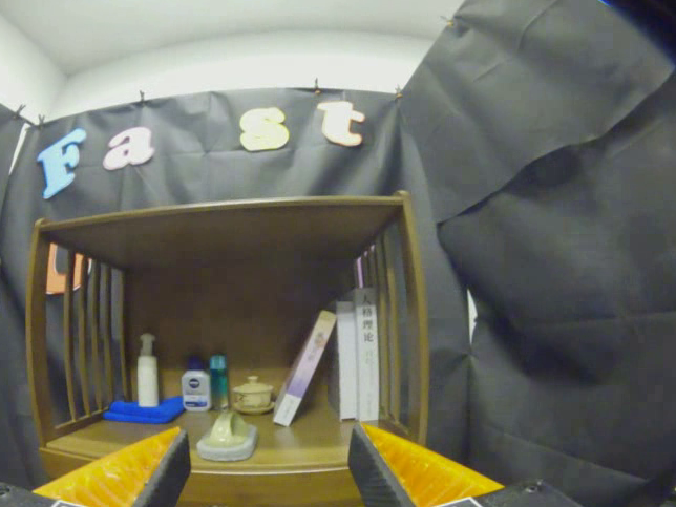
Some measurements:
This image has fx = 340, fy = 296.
Comparing how far the folded blue cloth at column 143, row 412 and the teal bottle at column 217, row 381 are from the camera, the nearer is the folded blue cloth.
The camera sees pixel column 144, row 236 at a depth of 49.0 cm.
Along the camera's viewing axis, pixel column 159, row 391 is 62.8 cm out.
Along the camera's viewing axis, pixel column 199, row 226 is 48.6 cm out.
The direct distance between pixel column 435, row 159 and the teal bottle at column 217, row 381 works out to 118.1 cm.
The scene depth at pixel column 110, row 126 is 122.8 cm.
